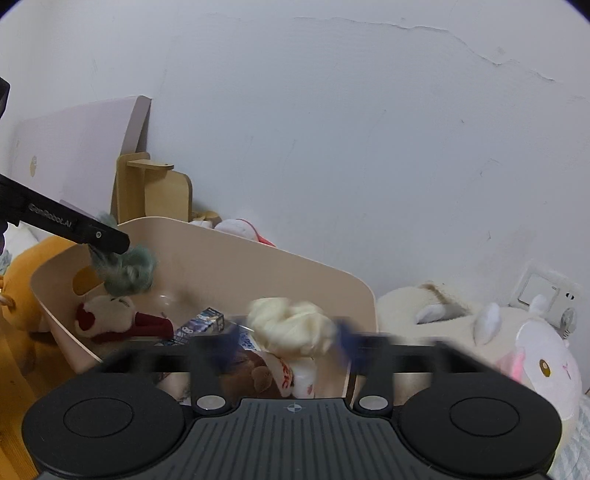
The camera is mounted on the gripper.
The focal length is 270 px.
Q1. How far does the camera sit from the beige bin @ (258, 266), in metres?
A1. 0.309 metres

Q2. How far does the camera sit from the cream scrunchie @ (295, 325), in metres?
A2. 0.162 metres

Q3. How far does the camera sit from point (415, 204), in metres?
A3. 0.371 metres

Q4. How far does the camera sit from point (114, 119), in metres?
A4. 0.488 metres

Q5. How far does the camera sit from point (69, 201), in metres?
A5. 0.601 metres

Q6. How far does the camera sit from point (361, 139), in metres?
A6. 0.371 metres

